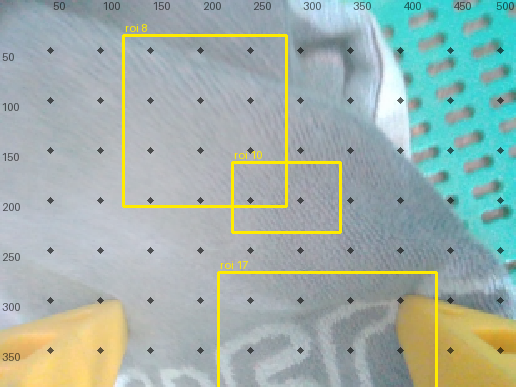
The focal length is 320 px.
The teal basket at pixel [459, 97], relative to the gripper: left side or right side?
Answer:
Right, as far as I can tell.
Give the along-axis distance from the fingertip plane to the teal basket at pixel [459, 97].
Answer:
44 mm ahead.
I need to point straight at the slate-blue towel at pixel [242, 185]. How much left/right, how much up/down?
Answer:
Slide 5 mm to the left and 42 mm up.
